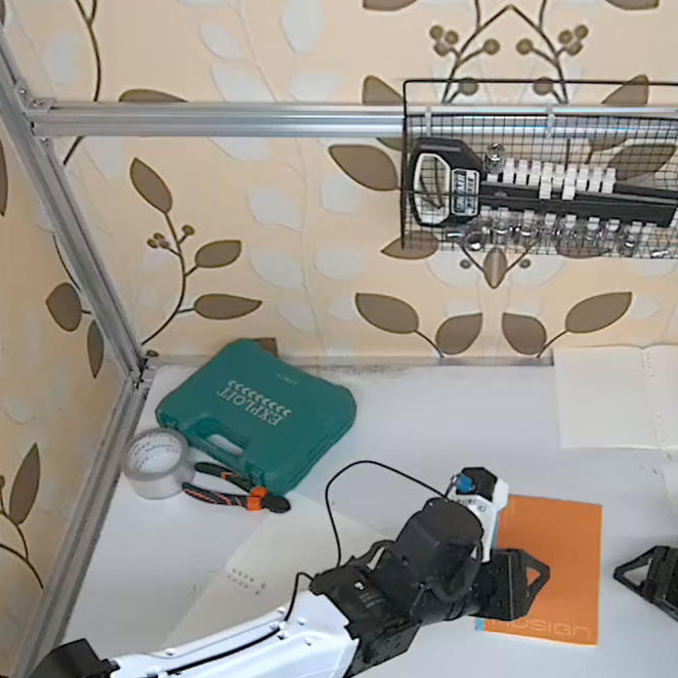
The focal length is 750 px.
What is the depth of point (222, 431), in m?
1.109
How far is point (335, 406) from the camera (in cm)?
112.6
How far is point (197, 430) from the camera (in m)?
1.103
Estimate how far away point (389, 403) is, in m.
1.178
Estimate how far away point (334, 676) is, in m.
0.578
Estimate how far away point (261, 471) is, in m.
1.039
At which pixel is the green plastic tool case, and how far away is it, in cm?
(244, 410), 110.6 cm
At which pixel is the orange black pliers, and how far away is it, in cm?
(254, 499), 105.3 cm
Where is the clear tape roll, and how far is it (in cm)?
(159, 462), 110.3 cm
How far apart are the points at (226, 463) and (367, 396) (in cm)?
24.5
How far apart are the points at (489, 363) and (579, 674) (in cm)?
54.8
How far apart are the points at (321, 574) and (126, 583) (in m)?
0.464
